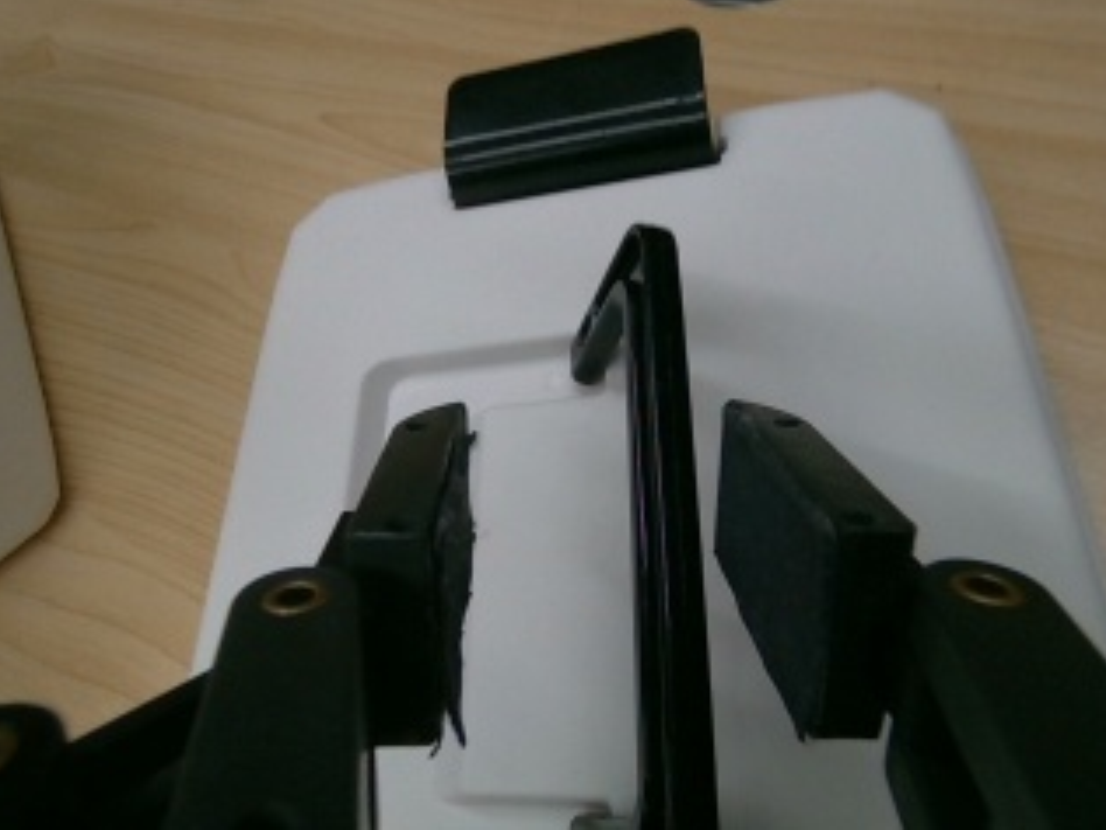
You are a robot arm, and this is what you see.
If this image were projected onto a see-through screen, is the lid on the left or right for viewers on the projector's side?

right

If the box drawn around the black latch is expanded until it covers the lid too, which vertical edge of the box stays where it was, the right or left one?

left

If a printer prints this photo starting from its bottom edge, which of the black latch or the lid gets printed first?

the lid

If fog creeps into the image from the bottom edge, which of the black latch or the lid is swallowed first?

the lid

